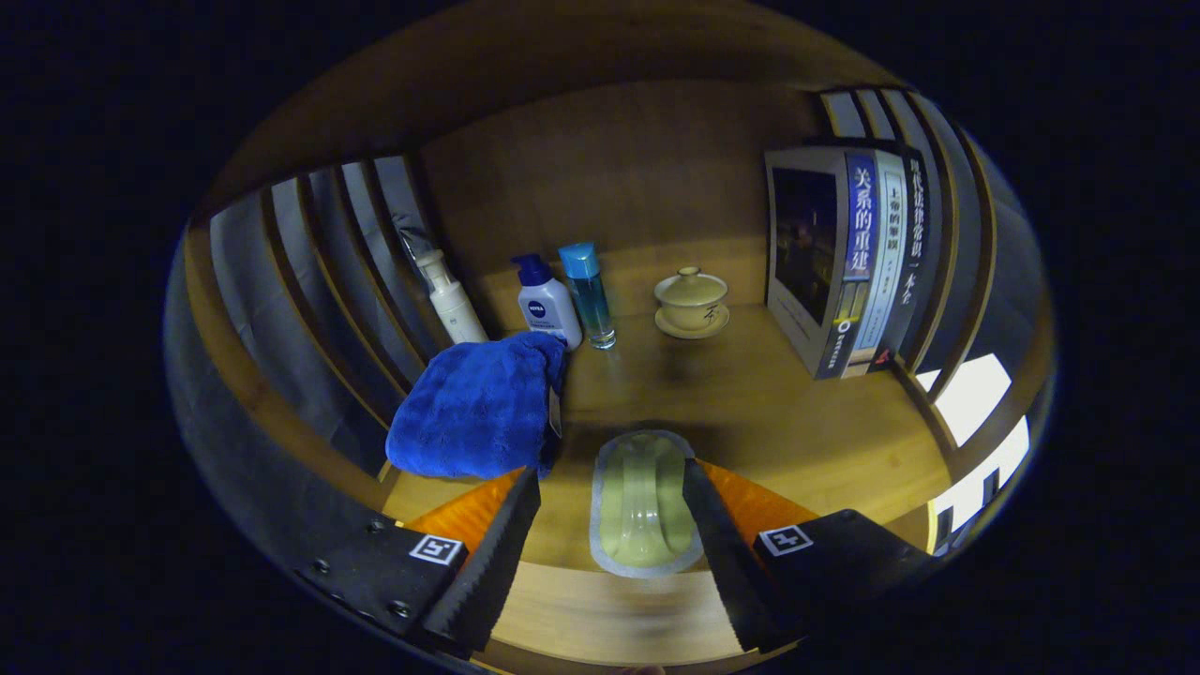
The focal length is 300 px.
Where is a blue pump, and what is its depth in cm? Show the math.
Position in the image: (547, 305)
Edges: (521, 312), (569, 294)
Size in pixels = sqrt((569 - 521)^2 + (312 - 294)^2) = 51 px
True size: about 6.3 cm
Depth = focal length * true size / size in pixels = 300 * 6.3 / 51 = 37.1 cm
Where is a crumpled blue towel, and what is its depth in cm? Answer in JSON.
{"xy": [478, 409], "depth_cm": 22.8}
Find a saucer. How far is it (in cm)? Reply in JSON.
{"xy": [692, 334], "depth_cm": 33.5}
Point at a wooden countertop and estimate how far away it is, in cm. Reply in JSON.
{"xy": [798, 412], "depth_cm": 21.2}
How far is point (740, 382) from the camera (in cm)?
26.2
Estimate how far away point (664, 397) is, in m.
0.271
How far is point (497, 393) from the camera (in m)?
0.241
